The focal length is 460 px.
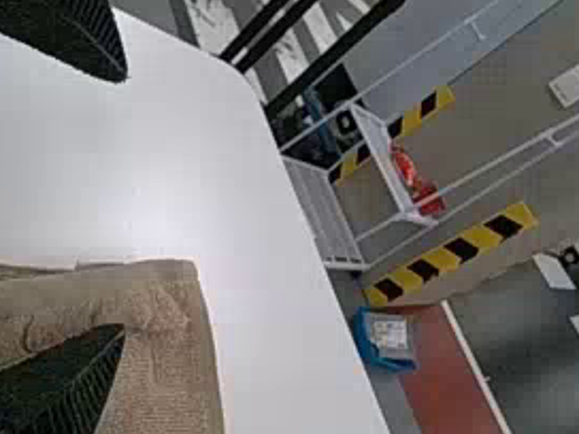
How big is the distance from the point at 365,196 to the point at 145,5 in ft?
4.529

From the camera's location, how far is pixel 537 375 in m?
3.444

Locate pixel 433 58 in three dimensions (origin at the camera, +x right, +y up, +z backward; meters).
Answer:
(0.658, 0.726, -2.055)

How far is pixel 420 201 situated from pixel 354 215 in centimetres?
61.3

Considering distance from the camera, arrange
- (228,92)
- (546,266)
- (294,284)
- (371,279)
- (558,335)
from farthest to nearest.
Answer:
1. (546,266)
2. (558,335)
3. (371,279)
4. (228,92)
5. (294,284)

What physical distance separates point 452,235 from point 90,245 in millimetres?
1787

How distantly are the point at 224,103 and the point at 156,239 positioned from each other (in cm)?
18.8

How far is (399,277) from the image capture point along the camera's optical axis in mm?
2017

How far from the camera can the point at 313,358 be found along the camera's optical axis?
0.344m

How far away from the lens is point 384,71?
2.281 m

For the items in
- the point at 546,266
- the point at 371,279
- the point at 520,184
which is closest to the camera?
the point at 520,184

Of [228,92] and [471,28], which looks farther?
[471,28]

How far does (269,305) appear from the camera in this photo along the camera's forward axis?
34.1 cm

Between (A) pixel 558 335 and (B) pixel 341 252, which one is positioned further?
(A) pixel 558 335

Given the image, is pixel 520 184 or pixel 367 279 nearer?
pixel 520 184

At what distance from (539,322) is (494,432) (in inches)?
91.00

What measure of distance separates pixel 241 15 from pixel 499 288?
3.032 metres

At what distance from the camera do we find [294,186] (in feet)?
6.647

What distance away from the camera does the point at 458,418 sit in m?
2.211

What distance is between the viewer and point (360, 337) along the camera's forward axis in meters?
1.866

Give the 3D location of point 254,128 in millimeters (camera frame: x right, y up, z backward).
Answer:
(-34, 88, -456)

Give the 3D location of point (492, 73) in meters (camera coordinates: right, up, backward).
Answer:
(0.844, 0.597, -1.852)

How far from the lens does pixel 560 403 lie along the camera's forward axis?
3495 millimetres
